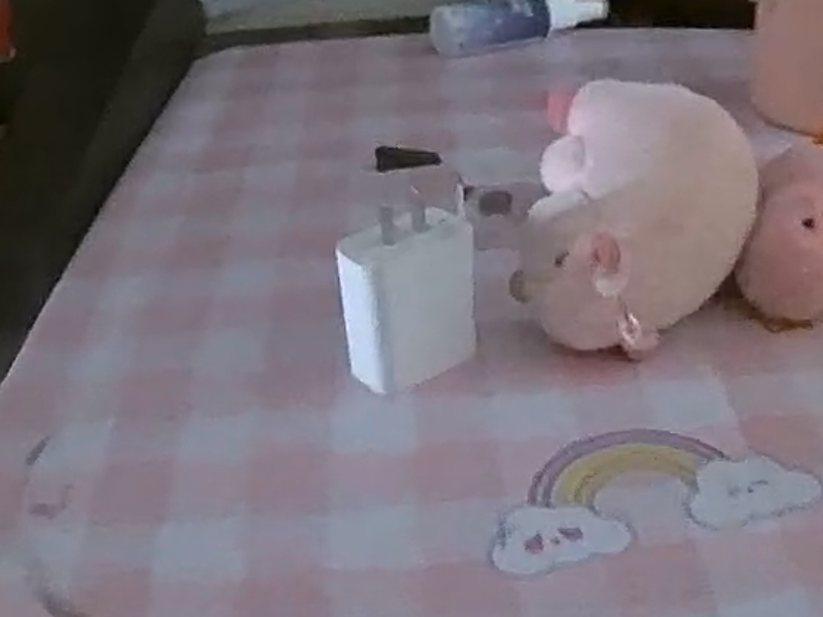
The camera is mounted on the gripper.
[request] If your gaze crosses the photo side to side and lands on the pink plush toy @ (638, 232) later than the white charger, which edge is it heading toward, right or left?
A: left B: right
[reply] B
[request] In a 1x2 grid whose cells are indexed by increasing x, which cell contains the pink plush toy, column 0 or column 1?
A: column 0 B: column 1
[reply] B
